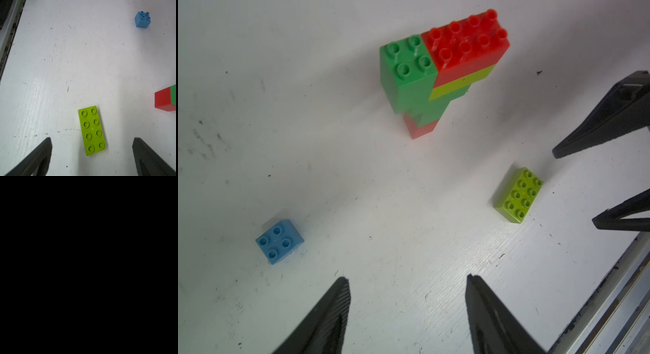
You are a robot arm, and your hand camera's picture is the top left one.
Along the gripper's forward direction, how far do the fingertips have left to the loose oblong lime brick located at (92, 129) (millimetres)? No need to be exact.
Looks like 50mm.
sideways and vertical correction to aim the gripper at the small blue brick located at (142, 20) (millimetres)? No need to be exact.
The offset is 133mm to the right and 120mm up.
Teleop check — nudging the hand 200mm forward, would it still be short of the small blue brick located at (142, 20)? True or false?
True
